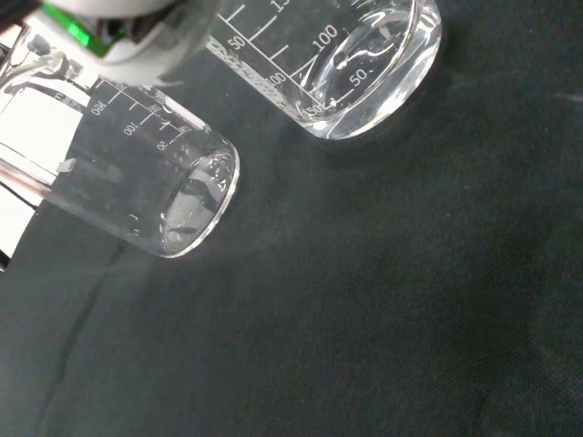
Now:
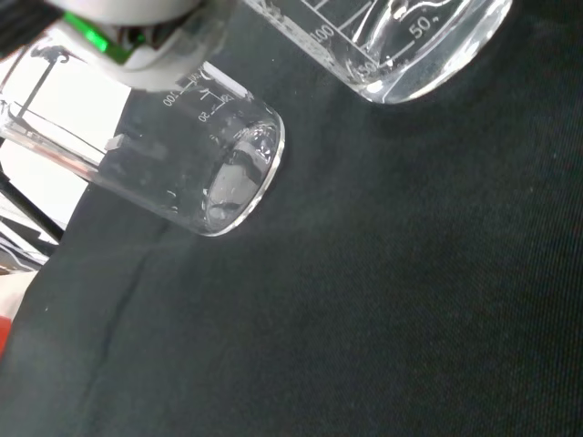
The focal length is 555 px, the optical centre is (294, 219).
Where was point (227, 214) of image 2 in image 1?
[184, 237]
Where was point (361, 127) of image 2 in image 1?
[308, 159]
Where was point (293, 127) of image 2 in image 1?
[247, 157]
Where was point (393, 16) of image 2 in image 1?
[336, 68]
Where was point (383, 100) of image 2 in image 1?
[327, 136]
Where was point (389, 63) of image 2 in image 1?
[333, 105]
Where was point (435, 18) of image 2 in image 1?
[371, 70]
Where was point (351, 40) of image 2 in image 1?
[299, 85]
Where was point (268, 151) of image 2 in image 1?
[223, 179]
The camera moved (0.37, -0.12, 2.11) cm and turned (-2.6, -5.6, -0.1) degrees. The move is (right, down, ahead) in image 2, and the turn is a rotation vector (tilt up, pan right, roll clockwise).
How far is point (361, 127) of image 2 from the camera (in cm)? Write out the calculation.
Match in image 1: (308, 159)
Lens distortion: small
Corrected for the turn = (308, 159) rotated by (2.6, 5.6, 0.1) degrees = (363, 133)
Shift in y = 133 - 127 = 6 px, too small to triangulate
Depth ≈ 18.7 cm
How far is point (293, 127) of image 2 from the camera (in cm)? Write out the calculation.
Match in image 1: (247, 157)
Lens distortion: small
Corrected for the turn = (247, 157) rotated by (2.6, 5.6, 0.1) degrees = (301, 132)
Shift in x = 301 - 293 = 8 px, too small to triangulate
Depth ≈ 22.7 cm
